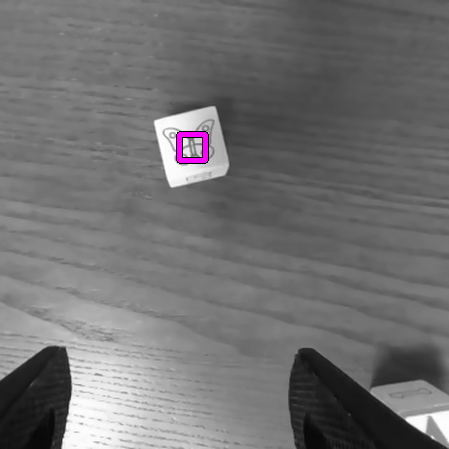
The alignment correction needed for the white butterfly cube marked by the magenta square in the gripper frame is 1 cm right and 2 cm up.
